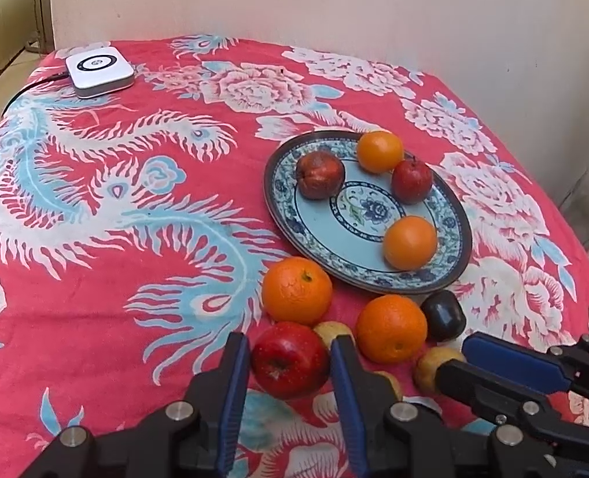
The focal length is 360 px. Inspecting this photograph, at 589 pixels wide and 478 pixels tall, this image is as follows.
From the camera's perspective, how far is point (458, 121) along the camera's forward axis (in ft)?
1.311

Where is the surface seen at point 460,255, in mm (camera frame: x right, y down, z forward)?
(110, 10, 218)

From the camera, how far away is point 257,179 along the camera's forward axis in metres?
0.239

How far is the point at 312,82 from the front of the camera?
365 mm

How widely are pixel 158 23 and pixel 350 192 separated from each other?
325 mm

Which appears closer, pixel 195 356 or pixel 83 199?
pixel 195 356

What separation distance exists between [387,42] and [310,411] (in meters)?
0.487

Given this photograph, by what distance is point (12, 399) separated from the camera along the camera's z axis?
0.114 m

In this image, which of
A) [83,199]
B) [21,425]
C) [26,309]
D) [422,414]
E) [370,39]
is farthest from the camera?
[370,39]

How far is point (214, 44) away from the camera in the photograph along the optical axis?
0.377 metres

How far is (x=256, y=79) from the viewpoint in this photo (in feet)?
1.132

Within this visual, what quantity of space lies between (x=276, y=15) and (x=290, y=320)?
1.290 ft

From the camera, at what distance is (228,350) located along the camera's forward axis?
10.7cm

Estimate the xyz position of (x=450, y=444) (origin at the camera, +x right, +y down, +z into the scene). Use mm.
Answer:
(35, 45, 64)

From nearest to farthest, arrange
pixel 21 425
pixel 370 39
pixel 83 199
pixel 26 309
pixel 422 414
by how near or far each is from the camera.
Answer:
pixel 422 414, pixel 21 425, pixel 26 309, pixel 83 199, pixel 370 39

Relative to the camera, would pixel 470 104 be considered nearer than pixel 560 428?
No

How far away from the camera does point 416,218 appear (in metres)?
0.202

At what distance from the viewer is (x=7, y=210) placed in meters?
0.176

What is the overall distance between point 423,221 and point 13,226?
254 mm

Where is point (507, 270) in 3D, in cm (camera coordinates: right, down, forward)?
(16.6, 2.3, 23.9)

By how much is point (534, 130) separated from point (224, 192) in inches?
30.11

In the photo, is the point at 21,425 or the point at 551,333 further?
the point at 551,333

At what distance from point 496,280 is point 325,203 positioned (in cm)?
13.9
